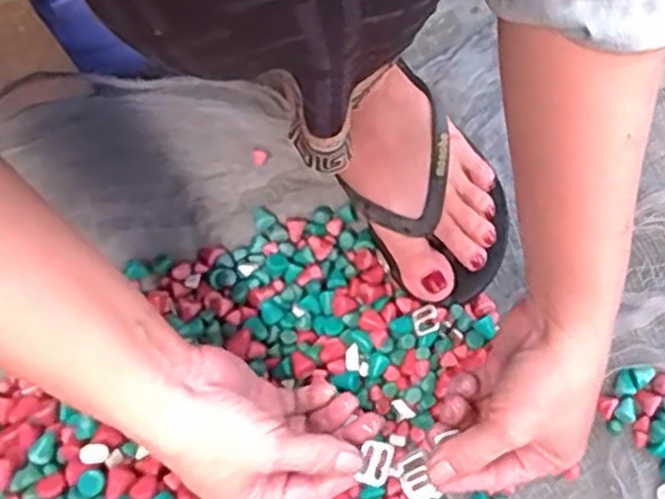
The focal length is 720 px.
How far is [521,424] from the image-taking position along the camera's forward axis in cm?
34.3

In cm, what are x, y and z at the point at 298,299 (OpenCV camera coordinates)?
(-1.9, 3.2, 50.1)

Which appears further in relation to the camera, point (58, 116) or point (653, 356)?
point (58, 116)

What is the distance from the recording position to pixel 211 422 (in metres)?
0.372

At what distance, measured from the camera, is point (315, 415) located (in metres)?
0.437

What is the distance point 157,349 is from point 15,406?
16.8cm

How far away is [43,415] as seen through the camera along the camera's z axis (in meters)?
0.484

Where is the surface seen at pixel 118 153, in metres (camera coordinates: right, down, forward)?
(-0.142, -0.069, 0.535)

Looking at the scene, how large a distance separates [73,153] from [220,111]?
0.100 metres

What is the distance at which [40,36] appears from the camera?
799mm

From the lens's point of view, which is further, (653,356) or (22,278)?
(653,356)

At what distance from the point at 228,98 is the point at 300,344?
182 millimetres

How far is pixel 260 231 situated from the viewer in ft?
1.696

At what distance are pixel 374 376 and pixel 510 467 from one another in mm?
119

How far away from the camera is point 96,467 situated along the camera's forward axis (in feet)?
1.515

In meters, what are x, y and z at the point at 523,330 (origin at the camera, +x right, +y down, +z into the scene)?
(0.100, 0.042, 0.365)

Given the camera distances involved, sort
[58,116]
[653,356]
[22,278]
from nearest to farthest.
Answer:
1. [22,278]
2. [653,356]
3. [58,116]

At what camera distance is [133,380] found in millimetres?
360

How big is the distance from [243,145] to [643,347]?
0.309 metres

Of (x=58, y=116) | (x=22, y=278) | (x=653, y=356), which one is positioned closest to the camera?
(x=22, y=278)

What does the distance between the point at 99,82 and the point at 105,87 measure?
0.50 inches

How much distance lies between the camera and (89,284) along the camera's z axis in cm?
36.0
